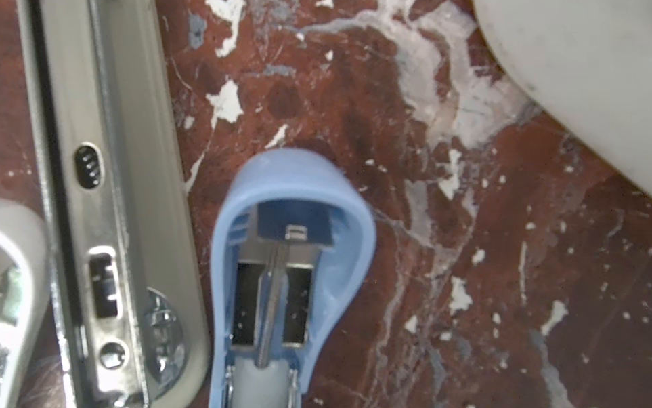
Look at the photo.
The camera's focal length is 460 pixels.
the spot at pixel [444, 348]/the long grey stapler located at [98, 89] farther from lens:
The spot at pixel [444, 348]
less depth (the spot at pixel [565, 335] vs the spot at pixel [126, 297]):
The spot at pixel [126, 297]
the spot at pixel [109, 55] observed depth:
9.5 cm
